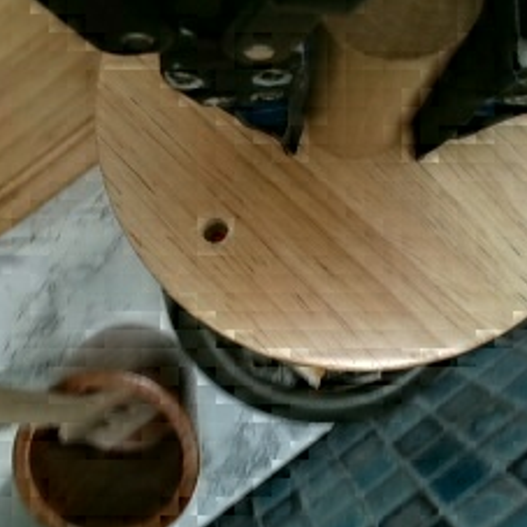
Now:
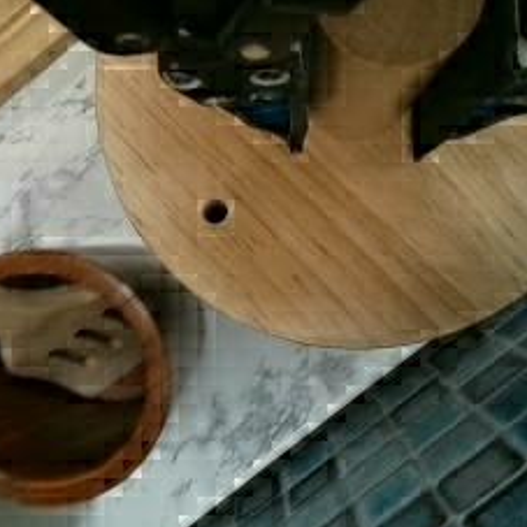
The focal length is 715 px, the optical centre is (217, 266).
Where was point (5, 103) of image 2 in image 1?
[38, 210]
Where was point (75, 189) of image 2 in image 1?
[94, 279]
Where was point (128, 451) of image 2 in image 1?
[167, 508]
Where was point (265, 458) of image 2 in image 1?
[243, 489]
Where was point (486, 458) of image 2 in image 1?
[412, 505]
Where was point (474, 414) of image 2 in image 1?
[403, 467]
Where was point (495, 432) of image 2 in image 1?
[418, 485]
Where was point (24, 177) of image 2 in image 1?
[52, 269]
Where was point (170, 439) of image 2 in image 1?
hidden
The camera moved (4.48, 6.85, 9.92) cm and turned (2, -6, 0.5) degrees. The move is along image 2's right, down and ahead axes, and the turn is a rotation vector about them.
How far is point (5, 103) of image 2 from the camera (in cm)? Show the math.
Same point in image 1: (38, 210)
Lens distortion: small
Without the rotation = (38, 210) rotated by (-2, 6, -0.5) degrees = (116, 237)
Disparity in y = 237 - 103 = 134 px
Pixels from centre = 237 - 266 = -29 px
Depth = (focal length * move down - pixels from centre * move ahead) / disparity = (715 * 6.85 - (-29) * 9.92) / 134 = (4897.75 - (-287.68)) / 134 = 5185.43 / 134 = 38.7 cm
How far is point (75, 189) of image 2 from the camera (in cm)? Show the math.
Same point in image 1: (94, 279)
Lens distortion: small
Without the rotation = (94, 279) rotated by (-2, 6, -0.5) degrees = (170, 304)
Disparity in y = 304 - 189 = 115 px
Pixels from centre = 304 - 266 = 38 px
Depth = (focal length * move down - pixels from centre * move ahead) / disparity = (715 * 6.85 - 38 * 9.92) / 115 = (4897.75 - 376.96) / 115 = 4520.79 / 115 = 39.3 cm
